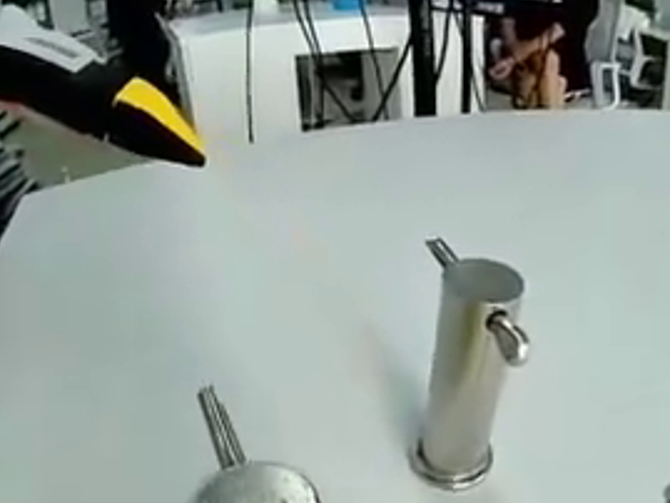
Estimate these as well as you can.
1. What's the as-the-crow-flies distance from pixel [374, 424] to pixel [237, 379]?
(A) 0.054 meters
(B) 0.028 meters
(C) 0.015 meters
A
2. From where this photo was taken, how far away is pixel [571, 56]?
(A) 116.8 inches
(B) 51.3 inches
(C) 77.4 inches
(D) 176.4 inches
C
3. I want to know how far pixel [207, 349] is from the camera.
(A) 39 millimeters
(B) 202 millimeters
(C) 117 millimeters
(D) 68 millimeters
B
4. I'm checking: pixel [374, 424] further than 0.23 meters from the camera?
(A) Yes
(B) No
B
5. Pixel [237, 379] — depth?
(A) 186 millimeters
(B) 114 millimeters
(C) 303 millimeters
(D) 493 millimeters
A
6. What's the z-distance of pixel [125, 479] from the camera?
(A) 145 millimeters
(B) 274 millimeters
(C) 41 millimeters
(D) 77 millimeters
A
